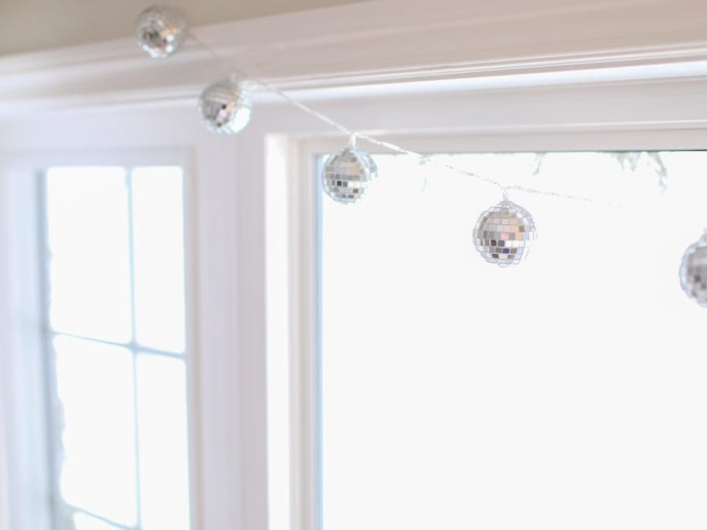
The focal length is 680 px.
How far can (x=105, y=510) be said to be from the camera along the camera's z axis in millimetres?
1348

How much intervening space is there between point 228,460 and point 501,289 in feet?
1.62

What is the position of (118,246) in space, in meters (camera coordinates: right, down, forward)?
(-0.45, -0.04, 1.28)

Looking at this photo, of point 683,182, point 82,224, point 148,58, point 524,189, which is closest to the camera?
point 524,189

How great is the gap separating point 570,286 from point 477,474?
29 centimetres

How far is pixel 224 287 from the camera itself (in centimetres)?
102

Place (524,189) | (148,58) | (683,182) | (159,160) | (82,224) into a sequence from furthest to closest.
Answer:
(82,224), (159,160), (148,58), (683,182), (524,189)

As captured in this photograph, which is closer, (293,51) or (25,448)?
(293,51)

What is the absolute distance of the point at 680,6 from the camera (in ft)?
1.92

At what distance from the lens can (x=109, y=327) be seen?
4.31 ft

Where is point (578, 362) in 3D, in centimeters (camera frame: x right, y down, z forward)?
(28, 12, 85)

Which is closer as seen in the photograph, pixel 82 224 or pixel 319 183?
pixel 319 183

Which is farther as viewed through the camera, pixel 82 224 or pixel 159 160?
pixel 82 224

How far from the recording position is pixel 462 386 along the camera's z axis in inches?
36.8

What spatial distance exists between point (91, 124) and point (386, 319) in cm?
63

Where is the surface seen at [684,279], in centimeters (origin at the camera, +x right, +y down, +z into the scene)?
(26, 1, 55)

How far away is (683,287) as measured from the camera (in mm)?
547

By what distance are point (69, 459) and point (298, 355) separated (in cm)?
69

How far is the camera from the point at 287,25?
30.7 inches

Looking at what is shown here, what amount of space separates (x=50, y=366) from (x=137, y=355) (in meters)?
0.27

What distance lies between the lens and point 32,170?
1312 mm

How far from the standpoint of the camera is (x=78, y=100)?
3.36 feet

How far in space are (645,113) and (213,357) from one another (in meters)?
0.69
